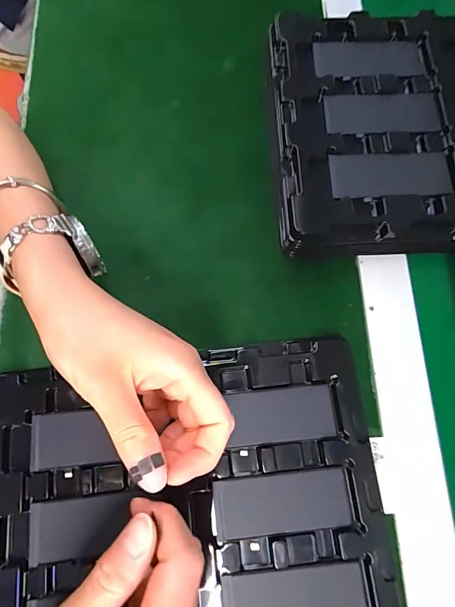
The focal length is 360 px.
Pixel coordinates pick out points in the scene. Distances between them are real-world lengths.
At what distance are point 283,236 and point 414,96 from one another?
16.5 centimetres

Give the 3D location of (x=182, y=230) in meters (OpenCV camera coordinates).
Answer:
(-0.040, -0.065, 0.317)

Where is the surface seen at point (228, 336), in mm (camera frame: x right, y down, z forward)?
(0, 26, 285)

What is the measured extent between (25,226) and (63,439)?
15.4 centimetres

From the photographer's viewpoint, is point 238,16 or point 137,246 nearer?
point 137,246

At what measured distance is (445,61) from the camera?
301 mm

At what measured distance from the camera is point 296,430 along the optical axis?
263 mm

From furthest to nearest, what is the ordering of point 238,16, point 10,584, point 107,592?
1. point 238,16
2. point 10,584
3. point 107,592

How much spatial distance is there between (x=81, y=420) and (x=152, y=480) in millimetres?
115

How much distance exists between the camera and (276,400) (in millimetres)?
269

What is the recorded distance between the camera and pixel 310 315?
0.29 metres

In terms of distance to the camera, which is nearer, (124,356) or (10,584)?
(124,356)

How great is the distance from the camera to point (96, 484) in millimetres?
253

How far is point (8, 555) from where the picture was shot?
242mm

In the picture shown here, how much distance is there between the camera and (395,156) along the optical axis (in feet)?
0.93

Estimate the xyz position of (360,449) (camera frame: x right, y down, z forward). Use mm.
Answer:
(96, 106, 261)

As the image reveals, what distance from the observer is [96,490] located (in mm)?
252

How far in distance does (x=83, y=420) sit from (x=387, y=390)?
23.3 centimetres

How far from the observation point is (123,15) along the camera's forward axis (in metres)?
0.37

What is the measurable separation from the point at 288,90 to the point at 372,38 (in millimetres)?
98

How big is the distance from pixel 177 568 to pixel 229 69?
1.296 feet

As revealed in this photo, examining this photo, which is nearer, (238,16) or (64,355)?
(64,355)

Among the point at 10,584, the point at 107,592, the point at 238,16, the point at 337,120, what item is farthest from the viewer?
the point at 238,16
